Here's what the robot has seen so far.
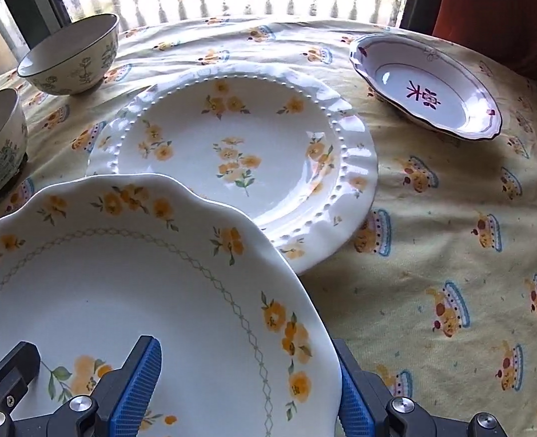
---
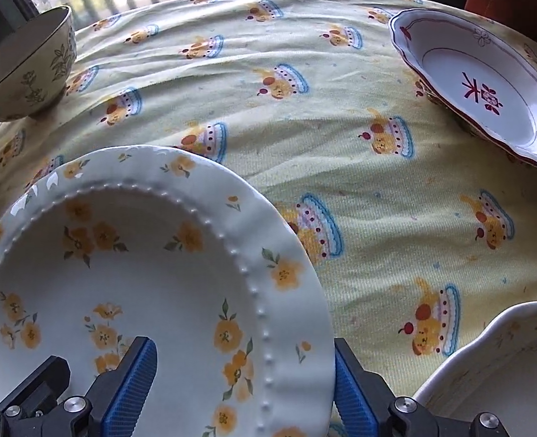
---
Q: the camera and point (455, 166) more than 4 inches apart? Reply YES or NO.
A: YES.
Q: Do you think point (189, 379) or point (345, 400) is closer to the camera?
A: Point (345, 400) is closer.
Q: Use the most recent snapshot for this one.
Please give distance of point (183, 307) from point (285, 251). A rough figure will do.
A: ~2 inches
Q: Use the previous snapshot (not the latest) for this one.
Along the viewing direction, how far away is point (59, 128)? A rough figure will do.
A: I'd estimate 10 inches.
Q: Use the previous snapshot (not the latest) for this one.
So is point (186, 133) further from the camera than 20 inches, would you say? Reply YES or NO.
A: NO.
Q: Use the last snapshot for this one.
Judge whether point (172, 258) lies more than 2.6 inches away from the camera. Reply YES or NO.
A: YES.
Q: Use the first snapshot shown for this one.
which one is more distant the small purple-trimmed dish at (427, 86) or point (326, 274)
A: Looks like the small purple-trimmed dish at (427, 86).
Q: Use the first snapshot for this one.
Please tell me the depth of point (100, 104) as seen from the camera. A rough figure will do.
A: Estimated at 11 inches.
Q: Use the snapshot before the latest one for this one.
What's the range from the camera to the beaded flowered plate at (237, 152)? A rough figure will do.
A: About 9 inches.
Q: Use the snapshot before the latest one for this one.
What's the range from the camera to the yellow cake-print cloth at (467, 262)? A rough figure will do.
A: The camera is 8 inches from the yellow cake-print cloth at (467, 262).
